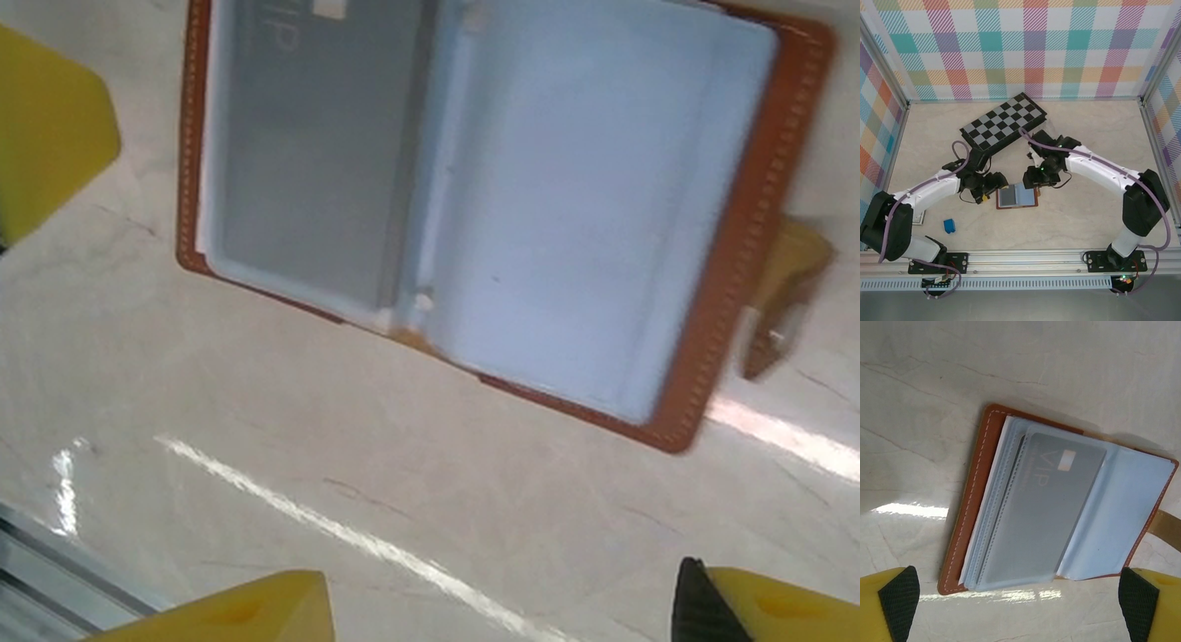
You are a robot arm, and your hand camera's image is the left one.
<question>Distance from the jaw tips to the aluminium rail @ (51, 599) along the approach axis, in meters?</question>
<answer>0.179</answer>
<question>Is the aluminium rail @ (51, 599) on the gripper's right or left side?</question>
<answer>left</answer>
